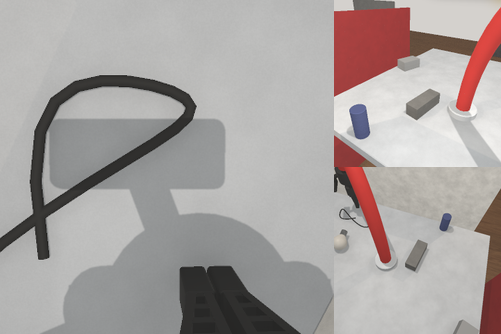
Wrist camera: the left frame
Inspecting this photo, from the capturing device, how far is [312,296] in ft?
0.493

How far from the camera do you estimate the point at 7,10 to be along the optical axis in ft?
0.449

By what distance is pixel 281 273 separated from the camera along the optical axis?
14.9cm

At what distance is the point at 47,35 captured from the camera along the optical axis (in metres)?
0.138

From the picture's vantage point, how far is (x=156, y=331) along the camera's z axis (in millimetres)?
148

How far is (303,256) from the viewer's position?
0.489 feet

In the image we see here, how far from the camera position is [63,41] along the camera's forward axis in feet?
0.455

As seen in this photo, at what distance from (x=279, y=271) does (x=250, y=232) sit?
21 millimetres

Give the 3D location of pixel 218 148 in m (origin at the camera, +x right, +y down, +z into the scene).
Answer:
(0.021, -0.007, 0.145)

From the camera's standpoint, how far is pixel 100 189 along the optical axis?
5.64 inches

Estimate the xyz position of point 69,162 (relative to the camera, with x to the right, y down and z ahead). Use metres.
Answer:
(-0.040, -0.002, 0.142)

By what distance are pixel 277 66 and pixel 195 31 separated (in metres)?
0.036

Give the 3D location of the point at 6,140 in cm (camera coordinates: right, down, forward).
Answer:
(-6.6, -1.1, 14.0)

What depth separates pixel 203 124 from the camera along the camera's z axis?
0.144 m
